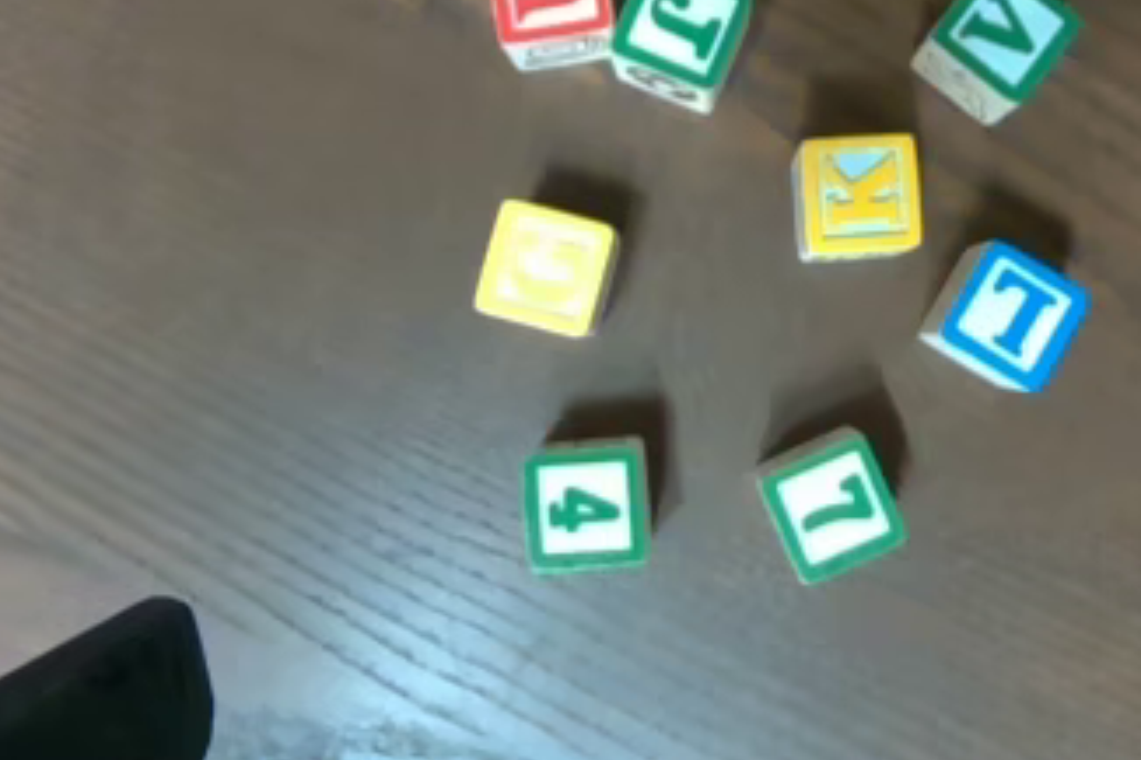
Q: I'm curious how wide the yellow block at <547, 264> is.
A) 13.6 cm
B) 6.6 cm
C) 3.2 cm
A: C
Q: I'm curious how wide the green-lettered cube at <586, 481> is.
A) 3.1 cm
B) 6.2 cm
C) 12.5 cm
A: A
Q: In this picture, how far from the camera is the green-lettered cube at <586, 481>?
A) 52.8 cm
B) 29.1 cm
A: B
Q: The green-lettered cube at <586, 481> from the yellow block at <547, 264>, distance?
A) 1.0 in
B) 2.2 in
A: B
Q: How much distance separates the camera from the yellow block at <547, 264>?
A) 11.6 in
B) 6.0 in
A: A
